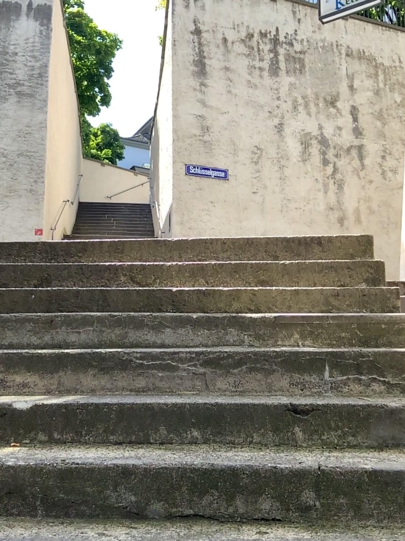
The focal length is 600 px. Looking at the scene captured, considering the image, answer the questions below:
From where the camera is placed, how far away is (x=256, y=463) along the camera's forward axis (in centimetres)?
181

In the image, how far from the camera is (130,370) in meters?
2.34

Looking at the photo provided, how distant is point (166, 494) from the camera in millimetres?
1713

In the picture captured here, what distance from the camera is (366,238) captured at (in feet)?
11.2

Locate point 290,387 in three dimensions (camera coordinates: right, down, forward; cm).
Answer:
(32, 43, 220)

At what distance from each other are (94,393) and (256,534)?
86 cm

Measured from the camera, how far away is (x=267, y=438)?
1.96 metres

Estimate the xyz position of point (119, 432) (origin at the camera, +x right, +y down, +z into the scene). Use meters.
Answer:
(-0.28, 0.55, 1.99)

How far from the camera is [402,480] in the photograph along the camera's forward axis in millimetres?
1738

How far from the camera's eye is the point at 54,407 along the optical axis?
2094 millimetres

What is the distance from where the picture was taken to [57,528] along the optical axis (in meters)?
1.57

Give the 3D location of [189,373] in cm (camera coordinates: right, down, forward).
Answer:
(-5, 40, 231)

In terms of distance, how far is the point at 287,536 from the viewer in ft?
4.99
